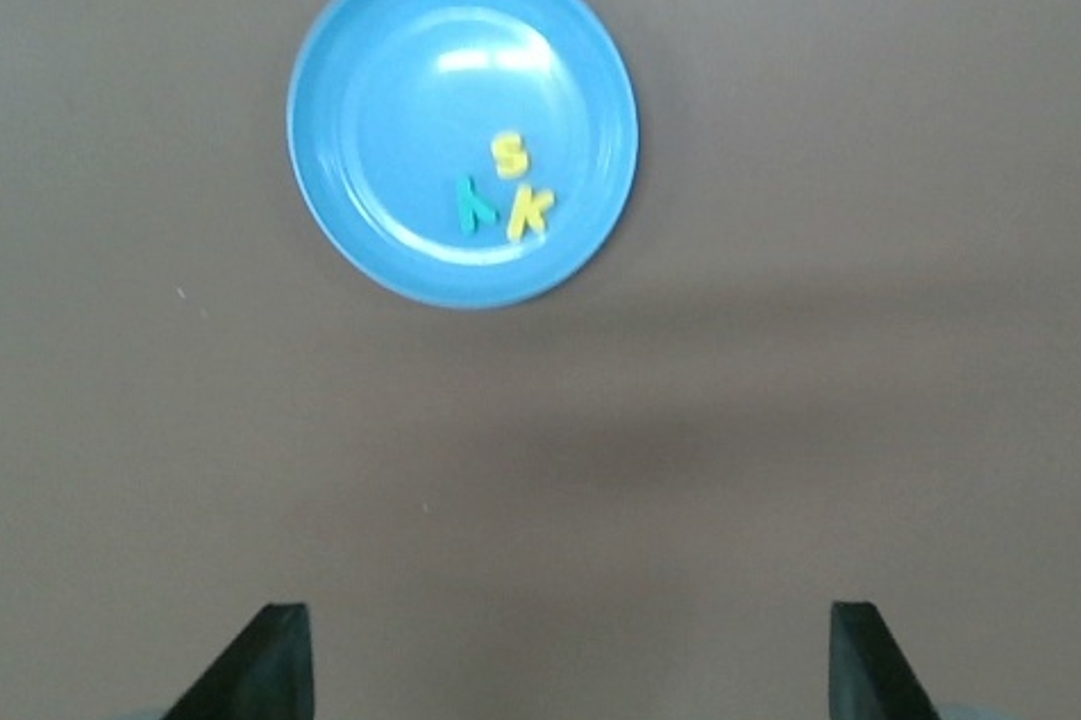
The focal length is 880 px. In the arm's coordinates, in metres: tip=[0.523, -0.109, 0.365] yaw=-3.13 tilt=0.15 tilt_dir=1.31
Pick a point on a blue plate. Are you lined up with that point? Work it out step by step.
Blue plate: at (464, 114)
Going straight down, the gripper lands at: (637, 248)
Offset right in the image ≈ -0.098 m
Offset up in the image ≈ 0.081 m
Image right, in the arm's axes = (cos(yaw), sin(yaw)) = (cos(-3.13), sin(-3.13)) = (-1.000, -0.012)
Image up, in the arm's axes = (-sin(yaw), cos(yaw)) = (0.012, -1.000)
Move = offset right · image right + offset up · image up = -0.098 · (-1.000, -0.012) + 0.081 · (0.012, -1.000) = (0.099, -0.080) m
New position = tip + move = (0.523, -0.109) + (0.099, -0.080) = (0.622, -0.189) m
Length of the move = √(0.099² + (-0.080)²) = 0.127 m
Lined up (within 0.02 m)? 0.127 ≥ 0.02, so no
